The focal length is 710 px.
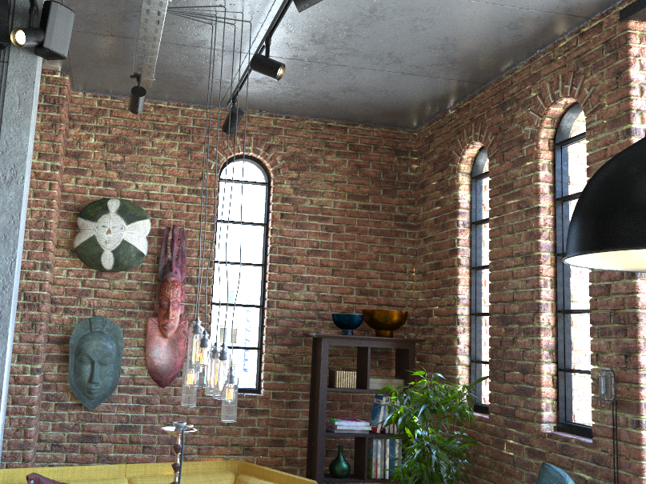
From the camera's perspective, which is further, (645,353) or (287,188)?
(287,188)

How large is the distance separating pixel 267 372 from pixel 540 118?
252 centimetres

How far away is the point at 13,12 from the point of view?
340 cm

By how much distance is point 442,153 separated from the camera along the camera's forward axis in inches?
207

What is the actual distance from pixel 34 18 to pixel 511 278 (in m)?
3.01

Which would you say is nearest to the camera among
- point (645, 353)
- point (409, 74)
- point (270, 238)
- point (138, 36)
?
point (645, 353)

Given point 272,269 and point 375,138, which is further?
point 375,138

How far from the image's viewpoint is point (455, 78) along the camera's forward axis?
15.0 feet

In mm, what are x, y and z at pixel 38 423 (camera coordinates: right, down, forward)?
(-1885, 1213, 4565)

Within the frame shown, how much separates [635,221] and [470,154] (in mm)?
3426

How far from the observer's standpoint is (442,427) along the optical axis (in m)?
4.93

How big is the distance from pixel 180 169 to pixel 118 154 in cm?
46

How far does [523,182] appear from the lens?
4203mm

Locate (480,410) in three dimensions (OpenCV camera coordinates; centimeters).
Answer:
(100, 107, 468)

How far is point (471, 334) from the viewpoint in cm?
486

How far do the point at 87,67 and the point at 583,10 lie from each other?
116 inches

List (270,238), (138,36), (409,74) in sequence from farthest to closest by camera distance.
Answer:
1. (270,238)
2. (409,74)
3. (138,36)

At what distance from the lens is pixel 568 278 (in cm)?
399

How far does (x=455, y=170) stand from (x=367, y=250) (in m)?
0.93

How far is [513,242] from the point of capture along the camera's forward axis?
14.0 feet

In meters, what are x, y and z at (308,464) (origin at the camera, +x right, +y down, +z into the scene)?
(-0.10, 1.56, 5.02)

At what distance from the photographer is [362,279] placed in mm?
5423

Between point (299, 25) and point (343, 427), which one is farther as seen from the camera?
point (343, 427)
